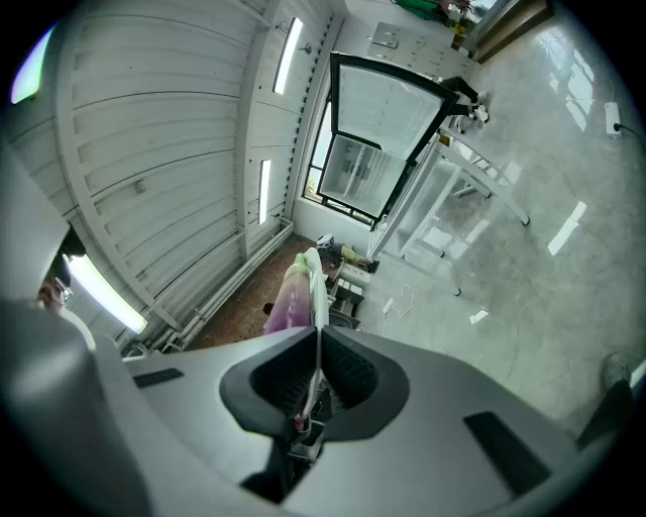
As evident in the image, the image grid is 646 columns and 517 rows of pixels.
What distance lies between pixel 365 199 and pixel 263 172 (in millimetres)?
1900

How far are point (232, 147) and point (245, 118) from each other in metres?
0.464

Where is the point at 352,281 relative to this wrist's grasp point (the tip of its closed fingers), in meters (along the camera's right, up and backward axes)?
(0.766, -0.585, -3.424)

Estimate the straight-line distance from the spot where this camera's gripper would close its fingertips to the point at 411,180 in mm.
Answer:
868

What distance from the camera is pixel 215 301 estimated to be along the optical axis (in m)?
2.415

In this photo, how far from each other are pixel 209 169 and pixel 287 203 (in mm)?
2643

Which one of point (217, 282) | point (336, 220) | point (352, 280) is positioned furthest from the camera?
point (336, 220)

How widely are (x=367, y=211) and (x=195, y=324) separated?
3047 millimetres

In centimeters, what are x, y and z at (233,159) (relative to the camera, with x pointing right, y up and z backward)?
(-131.3, 144.0, -191.6)

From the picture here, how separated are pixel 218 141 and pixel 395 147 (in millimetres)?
2146

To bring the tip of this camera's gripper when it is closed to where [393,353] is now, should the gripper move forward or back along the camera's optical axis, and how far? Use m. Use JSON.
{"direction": "back", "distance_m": 0.042}

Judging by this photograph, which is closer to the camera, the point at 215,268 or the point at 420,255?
the point at 420,255

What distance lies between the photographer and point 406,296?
65.92 inches

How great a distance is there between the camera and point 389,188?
2.766 feet

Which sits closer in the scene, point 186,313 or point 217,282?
point 186,313

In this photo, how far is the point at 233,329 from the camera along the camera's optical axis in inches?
95.87

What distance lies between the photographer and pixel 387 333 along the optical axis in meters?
1.666

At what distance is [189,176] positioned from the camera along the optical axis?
1399 mm

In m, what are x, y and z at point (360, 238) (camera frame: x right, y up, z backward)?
(1.126, 0.430, -4.182)

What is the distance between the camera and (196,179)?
1.519 metres

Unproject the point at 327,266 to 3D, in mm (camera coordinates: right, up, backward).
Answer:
(176, -301, -3844)

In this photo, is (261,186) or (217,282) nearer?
(261,186)

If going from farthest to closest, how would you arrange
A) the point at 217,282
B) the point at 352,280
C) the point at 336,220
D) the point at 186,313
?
1. the point at 336,220
2. the point at 352,280
3. the point at 217,282
4. the point at 186,313

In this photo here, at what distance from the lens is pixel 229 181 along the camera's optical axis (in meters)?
2.074

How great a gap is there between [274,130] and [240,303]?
11.238 ft

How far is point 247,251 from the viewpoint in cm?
314.5

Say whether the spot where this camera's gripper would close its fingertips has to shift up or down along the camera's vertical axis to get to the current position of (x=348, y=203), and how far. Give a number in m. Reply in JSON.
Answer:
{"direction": "up", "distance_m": 0.383}
